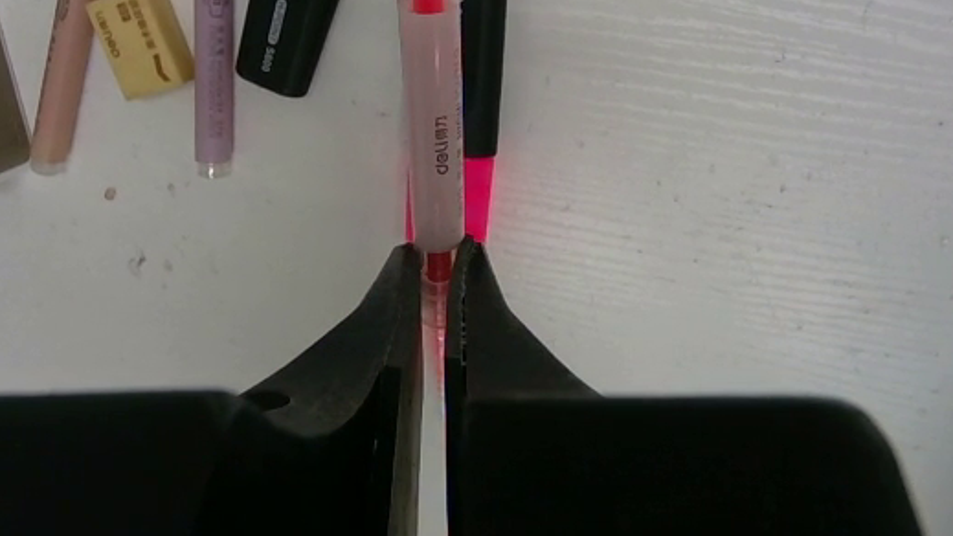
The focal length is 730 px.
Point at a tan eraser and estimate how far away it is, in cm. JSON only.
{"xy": [138, 24], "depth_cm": 22.1}
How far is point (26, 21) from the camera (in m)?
0.24
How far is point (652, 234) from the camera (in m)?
0.23
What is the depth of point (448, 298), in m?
0.11
